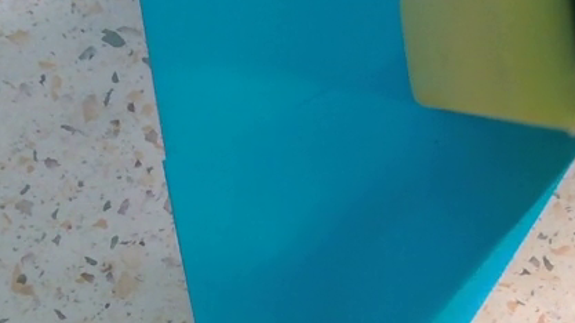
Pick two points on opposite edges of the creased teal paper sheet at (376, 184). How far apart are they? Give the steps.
Real size ≈ 7.8 cm
Edges: (175, 215), (573, 154)
Size in pixels = √((573 - 175)² + (215 - 154)²) = 403 px
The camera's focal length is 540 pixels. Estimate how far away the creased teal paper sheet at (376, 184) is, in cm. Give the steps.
Depth = focal length · real size / size in pixels = 540 · 7.8 / 403 = 10.5 cm
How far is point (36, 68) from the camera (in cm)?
10.8
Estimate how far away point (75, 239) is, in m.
0.105
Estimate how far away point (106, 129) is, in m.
0.107
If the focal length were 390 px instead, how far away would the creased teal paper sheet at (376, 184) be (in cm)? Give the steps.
Depth = focal length · real size / size in pixels = 390 · 7.8 / 403 = 7.5 cm
